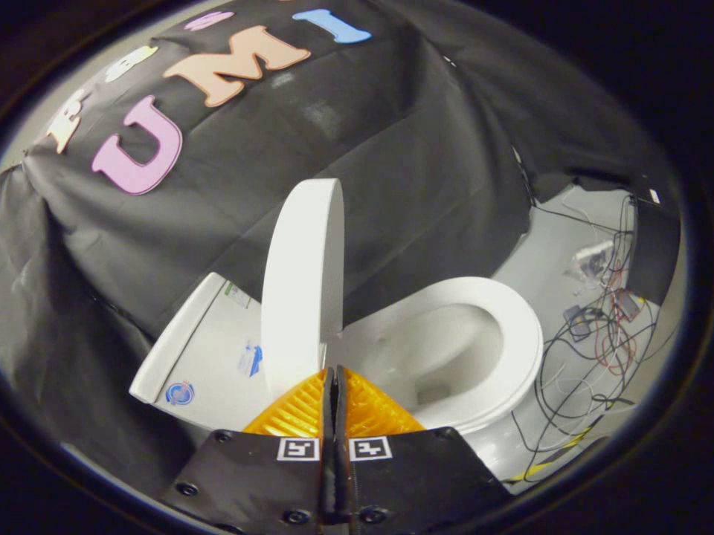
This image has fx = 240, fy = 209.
Who's closer to the camera, the oval seat at x=511, y=327 or the glossy white plastic toilet lid at x=302, y=282? Tell me briefly.
Answer:
The glossy white plastic toilet lid is in front.
Q: distance between the flat-topped cistern at x=205, y=349 and the oval seat at x=511, y=327 (centimetres)? Tell me briefly.
Answer:
The distance is about 47.2 cm.
What depth would a depth sensor at the camera report for the point at x=250, y=231 (centimetres)? Tell me briefly.
Answer:
Looks like 59.7 cm.
I'm trying to tell which is farther from the camera, the flat-topped cistern at x=205, y=349 or the point at x=454, y=258. Tell me briefly.
Answer:
The point at x=454, y=258 lies farther out.
